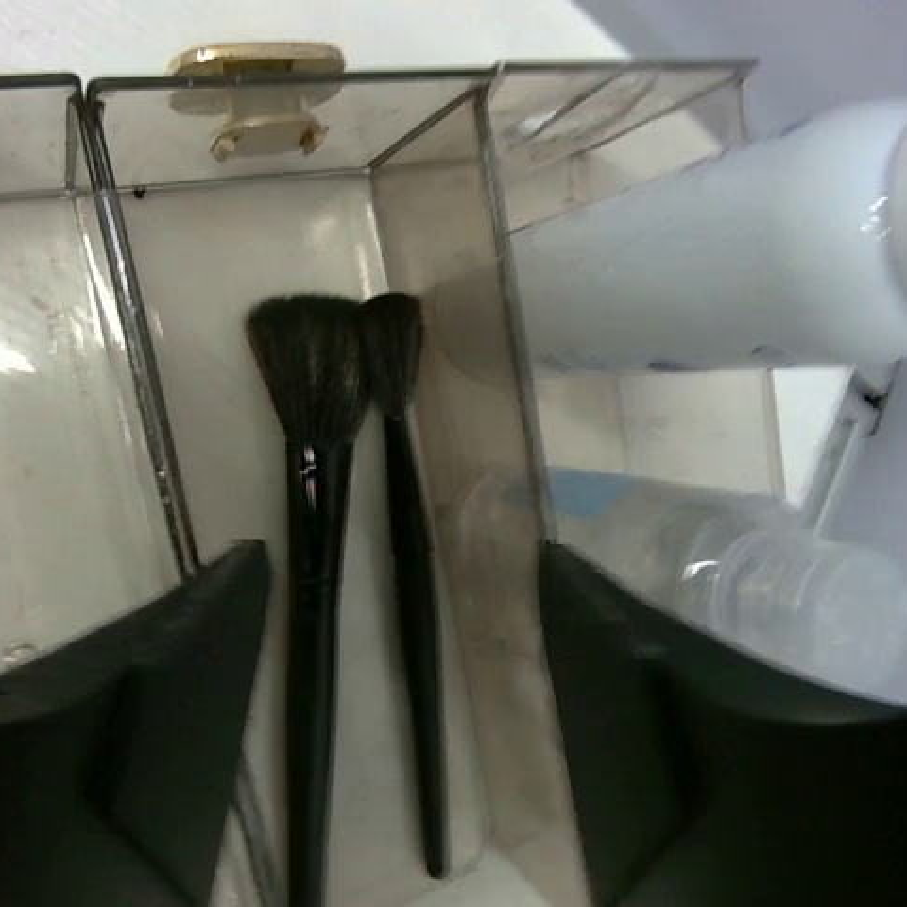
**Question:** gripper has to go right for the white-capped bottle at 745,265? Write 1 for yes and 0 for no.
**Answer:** 1

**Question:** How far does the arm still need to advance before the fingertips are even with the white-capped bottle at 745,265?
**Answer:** approximately 2.5 centimeters

